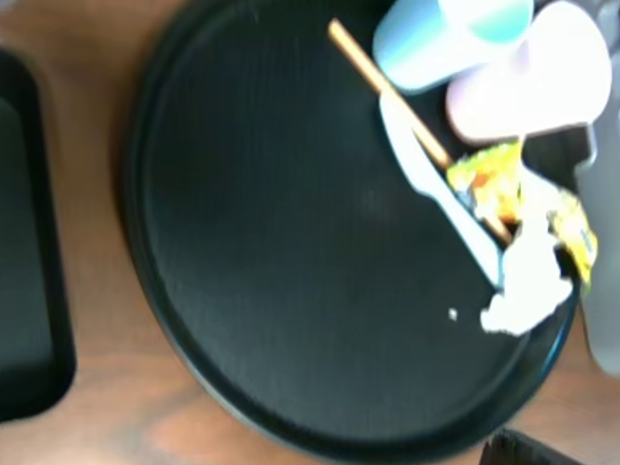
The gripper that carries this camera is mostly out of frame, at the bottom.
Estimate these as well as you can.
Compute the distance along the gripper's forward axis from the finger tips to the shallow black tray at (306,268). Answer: Roughly 9.4 in.
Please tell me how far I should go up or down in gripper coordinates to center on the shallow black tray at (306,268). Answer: For the arm to point straight at the shallow black tray at (306,268), its up/down shift in the gripper's frame is 2.9 in down.
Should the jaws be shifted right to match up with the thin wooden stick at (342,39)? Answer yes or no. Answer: yes
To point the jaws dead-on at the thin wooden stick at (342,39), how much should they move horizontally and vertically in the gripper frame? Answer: In the tool frame, pointing the fingers straight at the thin wooden stick at (342,39) calls for a shift of 2.9 in to the right and 2.4 in up.
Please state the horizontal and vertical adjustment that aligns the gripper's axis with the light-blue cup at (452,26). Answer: 5.0 in to the right and 2.7 in up to line up with the light-blue cup at (452,26).
